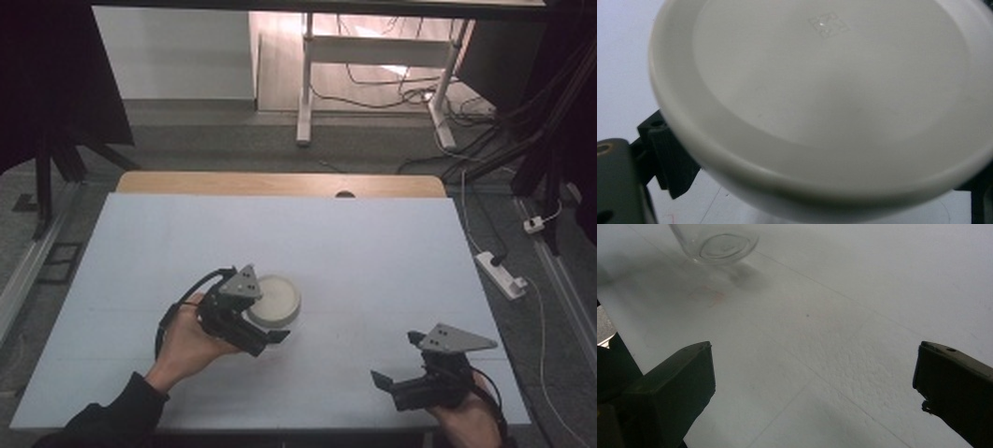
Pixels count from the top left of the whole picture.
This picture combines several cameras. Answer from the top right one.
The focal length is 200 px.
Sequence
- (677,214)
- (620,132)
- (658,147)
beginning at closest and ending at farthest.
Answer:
(658,147), (677,214), (620,132)

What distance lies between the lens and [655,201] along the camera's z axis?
16.8 centimetres

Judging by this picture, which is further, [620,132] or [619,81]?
[619,81]

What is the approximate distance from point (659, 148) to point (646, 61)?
0.22 m

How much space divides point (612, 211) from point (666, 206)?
0.14 metres

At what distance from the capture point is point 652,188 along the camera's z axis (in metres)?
0.17

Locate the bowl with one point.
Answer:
(821, 94)

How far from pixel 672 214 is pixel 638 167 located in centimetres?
12.2

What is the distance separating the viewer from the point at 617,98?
21.3 cm

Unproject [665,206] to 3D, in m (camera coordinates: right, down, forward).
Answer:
(-0.107, 0.078, 0.166)

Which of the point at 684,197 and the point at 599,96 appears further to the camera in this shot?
the point at 599,96

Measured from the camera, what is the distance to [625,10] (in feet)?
0.91

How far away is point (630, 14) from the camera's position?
0.903 ft

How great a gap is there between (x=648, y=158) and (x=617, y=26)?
11.32 inches

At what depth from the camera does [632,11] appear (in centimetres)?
27.8

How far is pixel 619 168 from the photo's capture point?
0.07 meters

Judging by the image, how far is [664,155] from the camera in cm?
7.6

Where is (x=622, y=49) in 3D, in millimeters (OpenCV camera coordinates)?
(-210, -77, 245)
